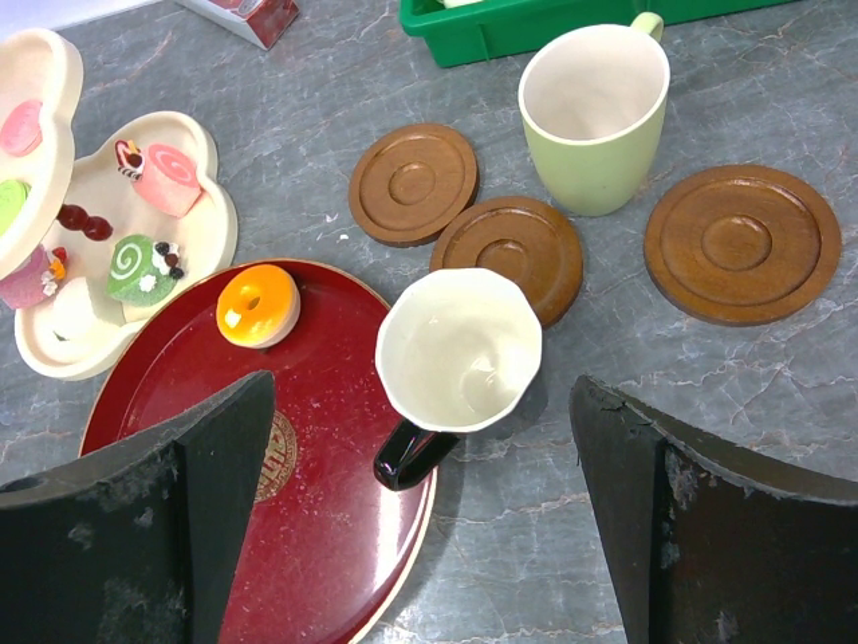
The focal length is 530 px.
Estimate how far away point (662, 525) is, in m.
0.094
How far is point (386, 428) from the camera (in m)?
0.369
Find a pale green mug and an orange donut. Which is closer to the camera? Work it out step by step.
Pale green mug: pixel (594, 86), depth ≈ 33.3 cm
Orange donut: pixel (260, 301), depth ≈ 40.1 cm
Depths: 33.3 < 40.1
Answer: pale green mug
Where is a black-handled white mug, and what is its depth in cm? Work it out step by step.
Location: (460, 338)
Edge pixels: (381, 378), (531, 380)
Apparent size = sqrt((531 - 381)^2 + (380 - 378)^2) = 150 px
True size ≈ 7.4 cm
Depth = focal length * true size / apparent size = 530 * 7.4 / 150 = 26.1 cm
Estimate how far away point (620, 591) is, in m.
0.115
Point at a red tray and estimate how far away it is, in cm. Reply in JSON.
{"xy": [331, 542], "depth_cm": 35.6}
